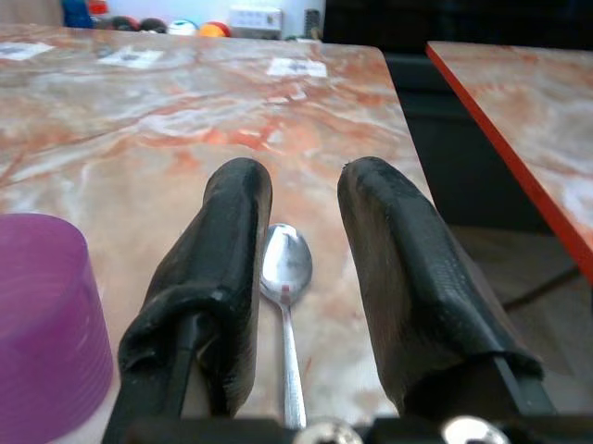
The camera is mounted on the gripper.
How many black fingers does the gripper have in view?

There are two black gripper fingers.

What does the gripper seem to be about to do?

Pick up the spoon

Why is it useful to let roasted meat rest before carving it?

Resting helps the meat keep more of its juices when it is cut.

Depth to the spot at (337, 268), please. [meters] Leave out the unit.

0.262

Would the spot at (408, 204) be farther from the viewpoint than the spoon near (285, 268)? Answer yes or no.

No

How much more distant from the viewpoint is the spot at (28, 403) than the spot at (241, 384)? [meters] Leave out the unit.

0.060

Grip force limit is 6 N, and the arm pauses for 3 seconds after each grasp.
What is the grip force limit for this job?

6 N

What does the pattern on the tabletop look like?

It has a marble-like pattern of reddish-orange and whitish swirls.

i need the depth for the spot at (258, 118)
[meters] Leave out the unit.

0.466

